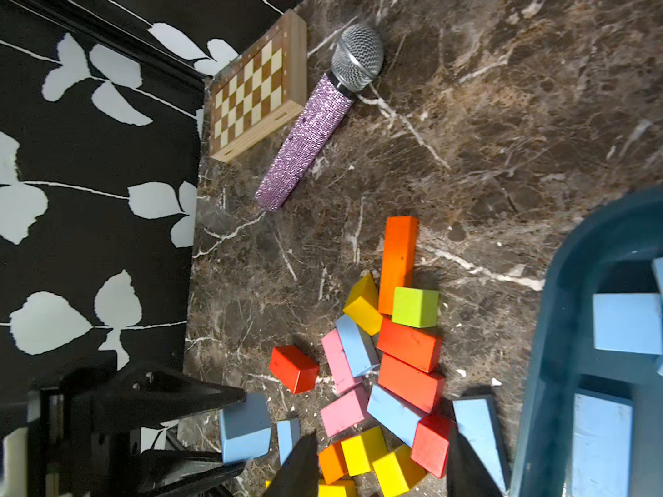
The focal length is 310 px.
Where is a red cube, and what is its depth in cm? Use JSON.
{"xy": [292, 366], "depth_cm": 35.9}
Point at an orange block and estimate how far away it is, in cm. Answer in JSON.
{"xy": [419, 387], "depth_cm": 26.7}
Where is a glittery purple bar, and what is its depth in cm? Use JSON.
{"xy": [328, 105], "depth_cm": 34.0}
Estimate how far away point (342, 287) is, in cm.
35.6
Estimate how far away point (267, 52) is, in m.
0.436
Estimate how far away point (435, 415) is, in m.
0.262
